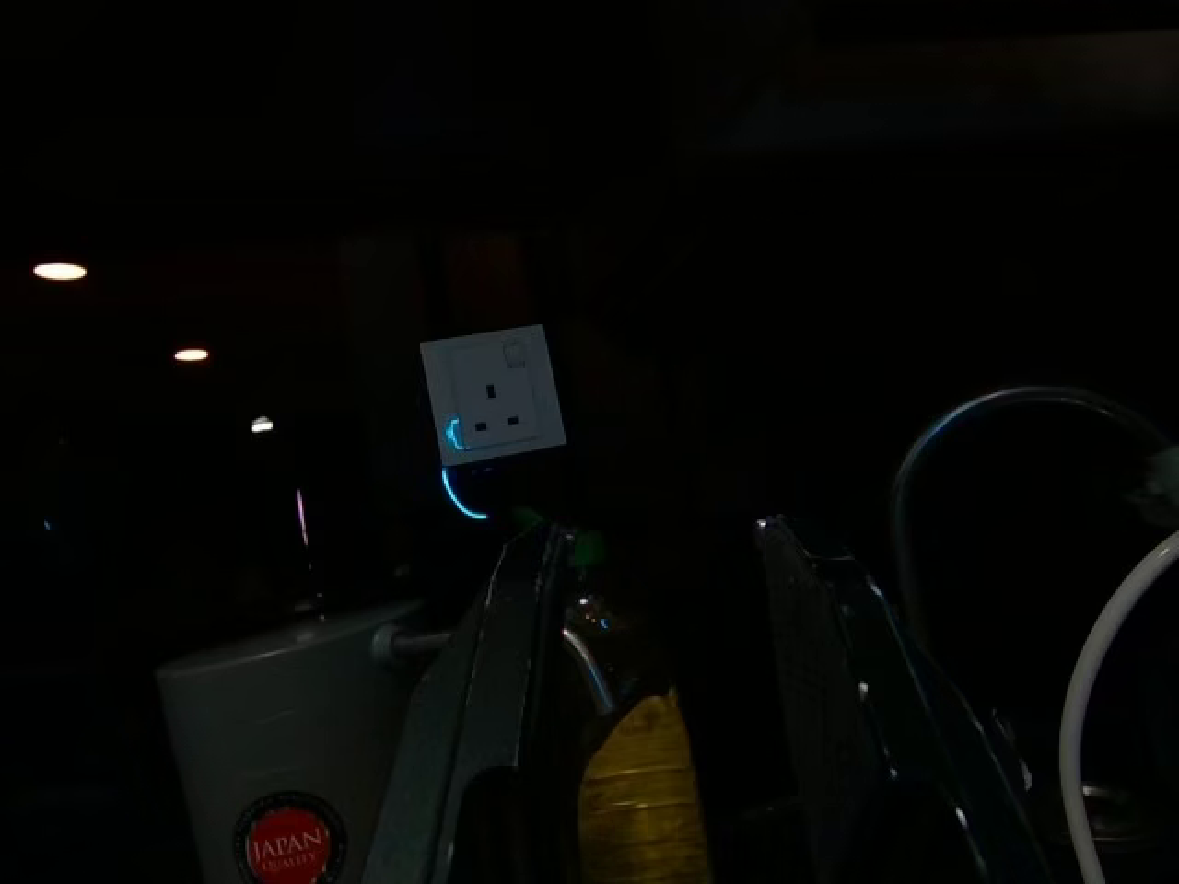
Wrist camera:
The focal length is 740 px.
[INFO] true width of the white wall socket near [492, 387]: 83 millimetres.
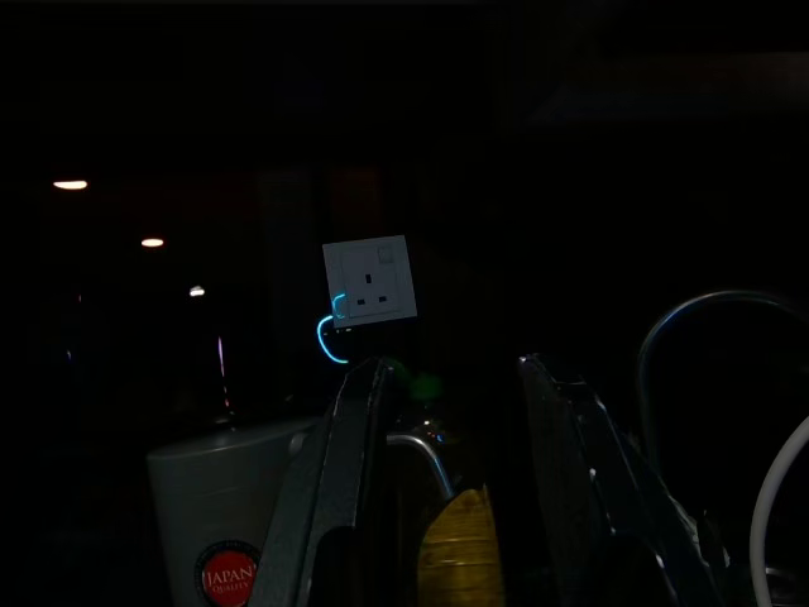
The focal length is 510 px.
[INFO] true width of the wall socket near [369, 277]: 83 millimetres.
